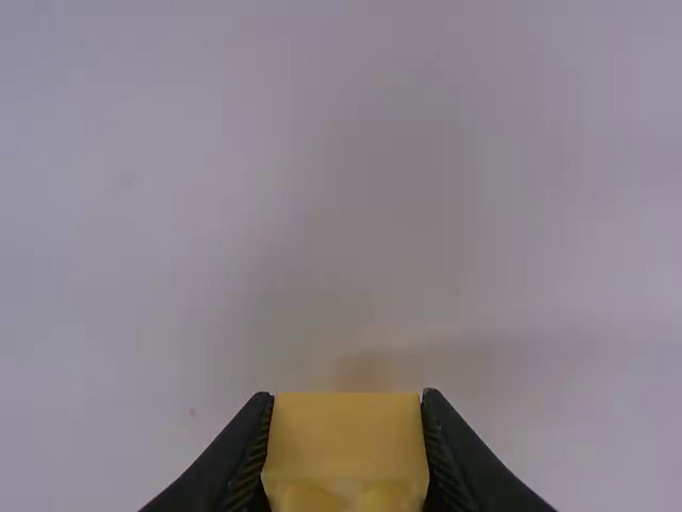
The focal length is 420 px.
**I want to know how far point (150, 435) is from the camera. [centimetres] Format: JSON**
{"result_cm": 11.8}

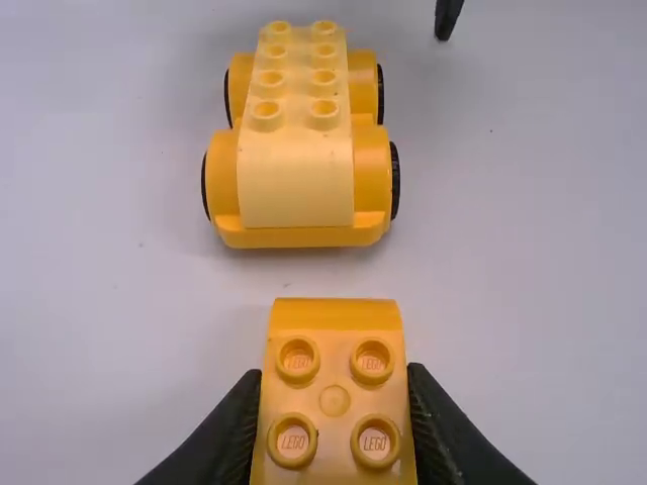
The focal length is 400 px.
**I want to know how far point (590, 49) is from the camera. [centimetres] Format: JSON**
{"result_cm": 21.2}

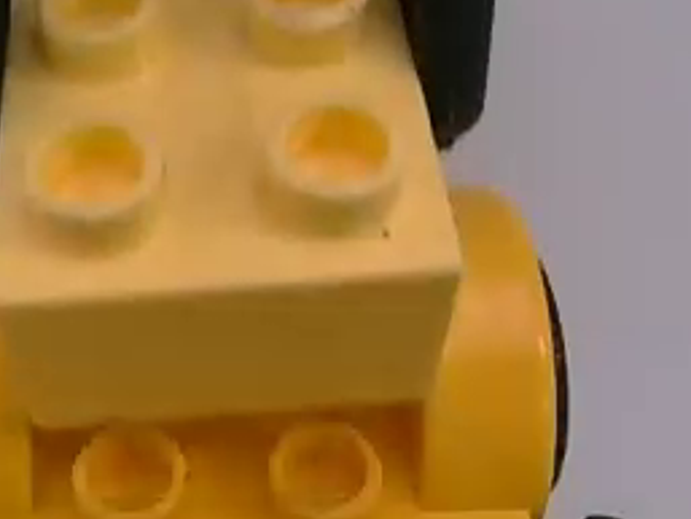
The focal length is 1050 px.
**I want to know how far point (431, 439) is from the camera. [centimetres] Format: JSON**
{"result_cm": 8.8}

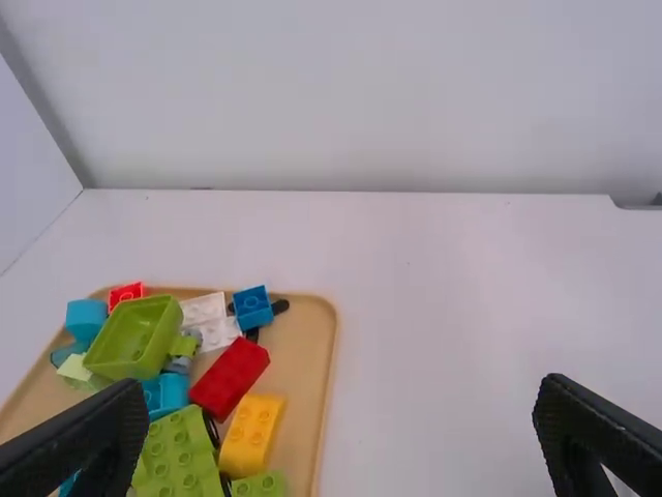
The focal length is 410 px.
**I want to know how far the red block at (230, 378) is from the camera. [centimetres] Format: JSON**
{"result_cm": 32.5}

